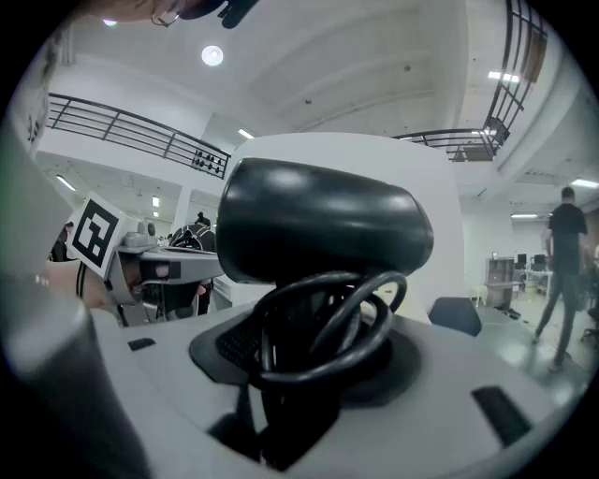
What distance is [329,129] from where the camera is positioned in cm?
436.2

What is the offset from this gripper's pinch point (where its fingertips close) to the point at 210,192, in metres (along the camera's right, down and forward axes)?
(-2.228, -1.135, 2.919)

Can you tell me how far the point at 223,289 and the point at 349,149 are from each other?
1995 millimetres

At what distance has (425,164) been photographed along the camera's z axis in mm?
891

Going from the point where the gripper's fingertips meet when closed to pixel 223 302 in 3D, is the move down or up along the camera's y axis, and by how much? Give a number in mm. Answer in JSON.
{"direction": "down", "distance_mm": 668}

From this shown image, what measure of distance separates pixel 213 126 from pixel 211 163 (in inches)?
70.53

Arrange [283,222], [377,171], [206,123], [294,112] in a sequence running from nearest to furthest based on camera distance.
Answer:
[283,222] → [377,171] → [206,123] → [294,112]

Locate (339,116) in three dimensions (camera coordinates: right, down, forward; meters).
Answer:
(1.327, -4.241, 4.023)

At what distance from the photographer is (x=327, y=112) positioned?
13.081 feet

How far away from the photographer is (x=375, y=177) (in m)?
1.13

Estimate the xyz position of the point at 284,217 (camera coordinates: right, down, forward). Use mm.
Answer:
(-9, -10, 73)

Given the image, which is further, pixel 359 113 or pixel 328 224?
pixel 359 113

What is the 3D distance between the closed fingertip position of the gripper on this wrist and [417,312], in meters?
1.12

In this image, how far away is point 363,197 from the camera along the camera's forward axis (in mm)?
80

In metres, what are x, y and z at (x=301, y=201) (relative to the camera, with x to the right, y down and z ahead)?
(0.000, -0.019, 0.074)

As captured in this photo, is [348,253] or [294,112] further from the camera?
[294,112]

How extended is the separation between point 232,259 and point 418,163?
1488mm

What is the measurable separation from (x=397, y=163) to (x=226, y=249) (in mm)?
1461

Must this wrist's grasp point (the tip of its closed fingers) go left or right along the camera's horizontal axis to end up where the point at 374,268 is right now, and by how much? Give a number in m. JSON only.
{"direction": "right", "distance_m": 0.054}

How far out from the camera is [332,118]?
4111 mm

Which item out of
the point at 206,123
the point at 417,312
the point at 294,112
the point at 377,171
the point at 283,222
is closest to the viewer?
the point at 283,222

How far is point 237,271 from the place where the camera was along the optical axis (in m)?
0.08

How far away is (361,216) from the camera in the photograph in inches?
2.99

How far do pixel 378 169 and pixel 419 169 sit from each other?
362mm

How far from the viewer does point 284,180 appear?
0.08m

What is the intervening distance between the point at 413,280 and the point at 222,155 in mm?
4938

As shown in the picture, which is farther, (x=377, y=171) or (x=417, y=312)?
(x=377, y=171)
